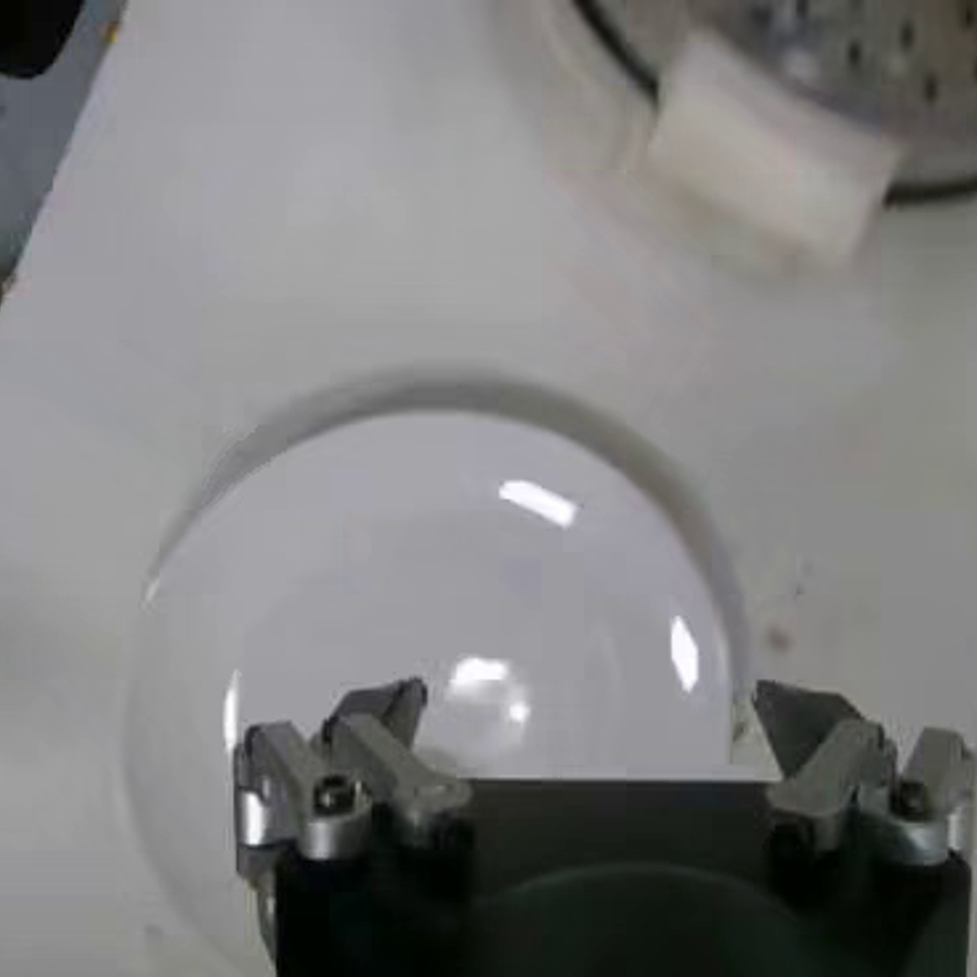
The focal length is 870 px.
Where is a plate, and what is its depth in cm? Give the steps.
Location: (439, 548)
Opposite edges: (125, 775), (676, 531)
Span in pixels = √((676 − 125)² + (775 − 531)²) = 603 px
True span ≈ 30.4 cm
Depth = focal length × true span / span in pixels = 870 × 30.4 / 603 = 43.9 cm
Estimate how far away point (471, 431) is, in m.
0.45
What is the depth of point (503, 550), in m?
0.45
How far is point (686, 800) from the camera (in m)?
0.16
